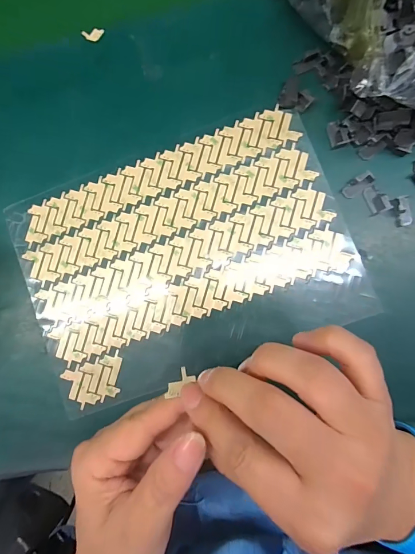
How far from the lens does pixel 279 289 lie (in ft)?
0.869

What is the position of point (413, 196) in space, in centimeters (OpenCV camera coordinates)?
(15.0, -5.9, 26.4)

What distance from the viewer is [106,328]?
26.9cm

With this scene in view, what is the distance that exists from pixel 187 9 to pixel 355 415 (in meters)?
0.325

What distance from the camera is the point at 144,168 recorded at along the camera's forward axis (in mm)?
272

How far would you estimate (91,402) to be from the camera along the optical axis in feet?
0.873

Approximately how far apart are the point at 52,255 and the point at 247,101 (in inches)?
7.73

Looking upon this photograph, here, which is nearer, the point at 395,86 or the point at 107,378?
the point at 395,86

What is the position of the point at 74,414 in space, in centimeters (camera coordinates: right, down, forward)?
(-10.3, 10.6, 26.8)

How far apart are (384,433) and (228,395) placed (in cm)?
6.7

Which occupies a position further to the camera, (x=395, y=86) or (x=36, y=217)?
(x=36, y=217)

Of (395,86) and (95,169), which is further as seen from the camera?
(95,169)

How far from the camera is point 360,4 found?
0.696 ft

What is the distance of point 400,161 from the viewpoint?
0.876 ft

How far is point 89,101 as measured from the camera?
273mm

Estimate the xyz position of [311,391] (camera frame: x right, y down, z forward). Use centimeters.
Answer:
(4.0, 4.4, 13.9)

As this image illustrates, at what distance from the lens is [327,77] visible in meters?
0.264

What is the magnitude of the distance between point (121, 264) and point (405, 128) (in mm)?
230

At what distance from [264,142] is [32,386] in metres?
0.261

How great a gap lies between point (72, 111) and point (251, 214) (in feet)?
0.549

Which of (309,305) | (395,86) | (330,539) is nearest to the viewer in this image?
(330,539)

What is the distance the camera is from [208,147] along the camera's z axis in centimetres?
27.2

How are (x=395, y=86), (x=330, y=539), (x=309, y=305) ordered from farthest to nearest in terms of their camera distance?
(x=309, y=305) → (x=395, y=86) → (x=330, y=539)
